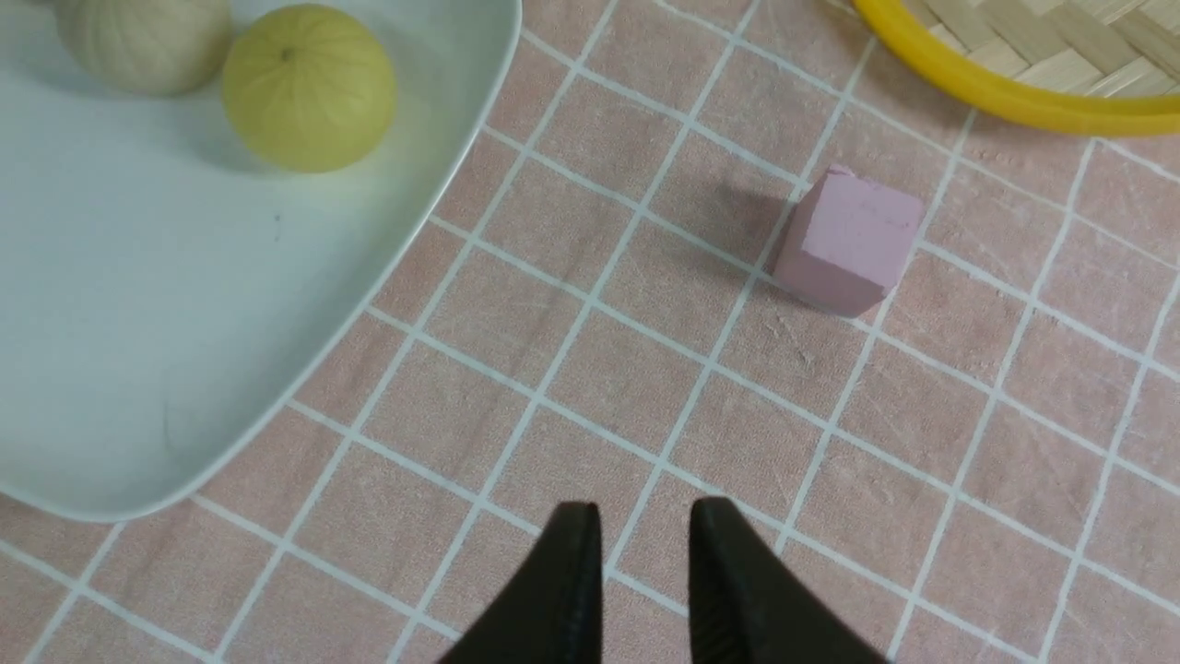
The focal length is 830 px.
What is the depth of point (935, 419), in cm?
30.5
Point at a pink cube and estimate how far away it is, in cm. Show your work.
Position in the image: (858, 219)
Edge pixels: (822, 308), (872, 182)
Span in the image = sqrt((872 - 822)**2 + (308 - 182)**2) = 136 px
Actual span ~ 4.8 cm
Depth = focal length * actual span / span in the image = 830 * 4.8 / 136 = 29.3 cm
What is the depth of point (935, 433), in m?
0.30
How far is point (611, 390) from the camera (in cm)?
29.8
